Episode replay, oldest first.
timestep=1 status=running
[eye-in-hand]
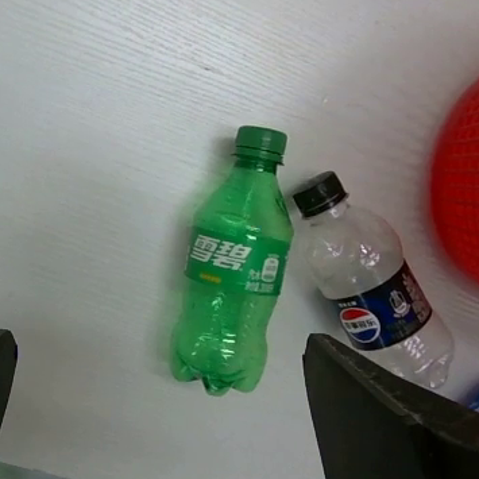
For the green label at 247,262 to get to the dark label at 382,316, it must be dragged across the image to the right.
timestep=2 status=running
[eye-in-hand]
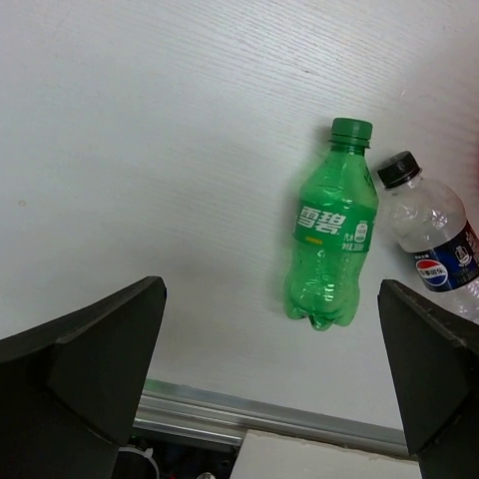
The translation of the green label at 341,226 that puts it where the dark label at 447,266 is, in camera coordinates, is 9 cm to the right, 3 cm down and 3 cm forward.
